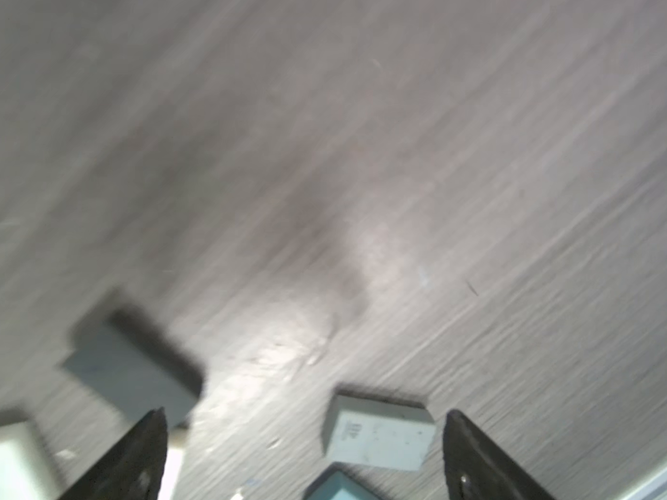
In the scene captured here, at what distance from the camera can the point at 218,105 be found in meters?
0.102

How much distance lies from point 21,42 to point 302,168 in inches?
3.54

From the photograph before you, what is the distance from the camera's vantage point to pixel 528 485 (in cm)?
6.8

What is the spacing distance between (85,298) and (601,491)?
0.266 metres

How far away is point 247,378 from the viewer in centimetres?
13.1

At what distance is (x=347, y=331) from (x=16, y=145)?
0.128m

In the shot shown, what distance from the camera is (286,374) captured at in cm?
13.3

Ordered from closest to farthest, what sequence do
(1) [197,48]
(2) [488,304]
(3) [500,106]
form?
(1) [197,48]
(3) [500,106]
(2) [488,304]

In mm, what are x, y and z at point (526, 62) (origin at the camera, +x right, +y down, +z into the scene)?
(66, -61, 115)

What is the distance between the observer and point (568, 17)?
0.113 meters

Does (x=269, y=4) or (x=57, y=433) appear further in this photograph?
(x=57, y=433)

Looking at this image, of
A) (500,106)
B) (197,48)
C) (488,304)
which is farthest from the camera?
(488,304)

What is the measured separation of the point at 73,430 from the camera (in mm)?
125

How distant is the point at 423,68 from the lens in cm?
11.0

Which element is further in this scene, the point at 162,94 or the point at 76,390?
the point at 76,390

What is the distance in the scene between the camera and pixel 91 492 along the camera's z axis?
6.5cm

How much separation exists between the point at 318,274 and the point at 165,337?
0.063 m

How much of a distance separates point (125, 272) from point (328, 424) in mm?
100

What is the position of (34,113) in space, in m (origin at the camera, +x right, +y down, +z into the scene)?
(-0.093, -0.040, 0.093)

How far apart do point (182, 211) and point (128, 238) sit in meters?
0.021

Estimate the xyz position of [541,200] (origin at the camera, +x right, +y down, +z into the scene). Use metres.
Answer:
(0.080, -0.018, 0.131)

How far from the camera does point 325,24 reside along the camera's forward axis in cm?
10.1

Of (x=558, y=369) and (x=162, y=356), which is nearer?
(x=162, y=356)
